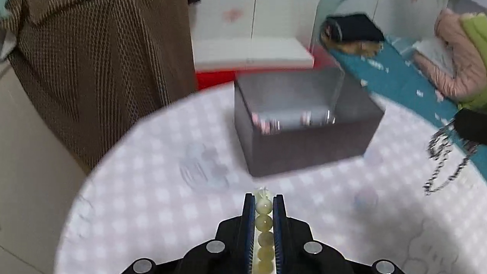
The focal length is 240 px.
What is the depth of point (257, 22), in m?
1.231
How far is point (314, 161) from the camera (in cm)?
24.3
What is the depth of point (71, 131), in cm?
62.0
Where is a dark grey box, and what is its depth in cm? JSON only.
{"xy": [330, 105], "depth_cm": 30.9}
